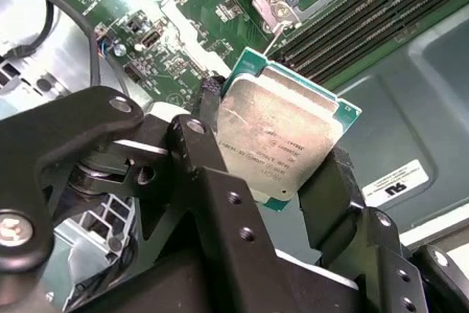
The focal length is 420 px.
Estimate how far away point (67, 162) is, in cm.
9.2
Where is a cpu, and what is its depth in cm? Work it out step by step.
Pixel: (281, 131)
Opposite edges: (219, 105), (322, 161)
Span in the image = sqrt((322 - 219)^2 + (161 - 105)^2) = 117 px
Physical span ≈ 4.2 cm
Depth = focal length * physical span / span in the image = 420 * 4.2 / 117 = 15.1 cm
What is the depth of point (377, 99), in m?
0.250
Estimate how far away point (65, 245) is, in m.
0.266
